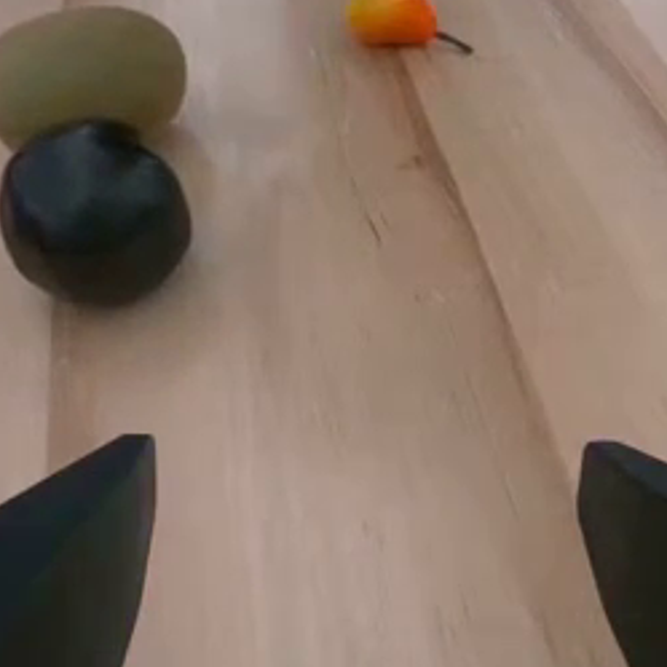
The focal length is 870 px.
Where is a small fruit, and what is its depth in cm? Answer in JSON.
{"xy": [89, 194], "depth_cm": 24.8}
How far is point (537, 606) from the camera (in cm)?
20.7
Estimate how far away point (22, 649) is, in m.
0.069
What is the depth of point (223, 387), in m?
0.256
